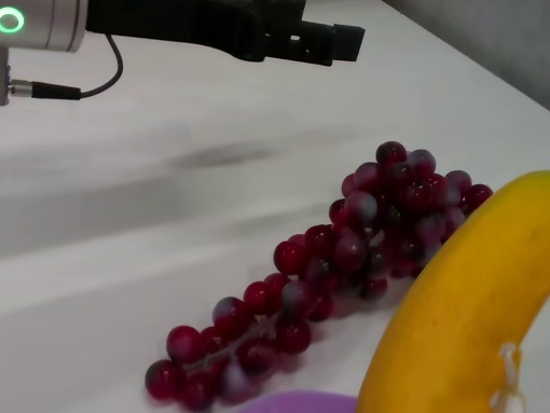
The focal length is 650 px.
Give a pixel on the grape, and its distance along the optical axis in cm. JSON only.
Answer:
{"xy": [332, 269], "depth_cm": 35.3}

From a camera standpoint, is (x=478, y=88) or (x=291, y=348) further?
(x=478, y=88)

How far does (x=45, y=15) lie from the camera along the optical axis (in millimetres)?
271

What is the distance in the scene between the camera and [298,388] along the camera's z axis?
335mm

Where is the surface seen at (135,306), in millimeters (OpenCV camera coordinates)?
(-77, 56, 361)

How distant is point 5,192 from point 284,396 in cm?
25.2

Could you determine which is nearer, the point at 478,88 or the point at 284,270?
the point at 284,270

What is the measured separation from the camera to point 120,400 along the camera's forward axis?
31.4 centimetres

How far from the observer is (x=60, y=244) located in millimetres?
391

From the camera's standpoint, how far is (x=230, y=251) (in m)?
0.407

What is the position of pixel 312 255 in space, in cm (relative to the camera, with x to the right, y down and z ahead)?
(2.0, 2.7, 35.8)

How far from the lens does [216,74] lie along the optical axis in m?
0.587

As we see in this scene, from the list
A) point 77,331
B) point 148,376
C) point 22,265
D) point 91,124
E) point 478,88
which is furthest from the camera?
point 478,88

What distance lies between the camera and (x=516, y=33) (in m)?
0.653

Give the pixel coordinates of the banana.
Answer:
(461, 322)

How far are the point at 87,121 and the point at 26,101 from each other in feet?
0.173

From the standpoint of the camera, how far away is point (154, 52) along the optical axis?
1.984 ft

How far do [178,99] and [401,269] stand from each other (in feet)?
0.856

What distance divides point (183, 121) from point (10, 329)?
0.233 metres
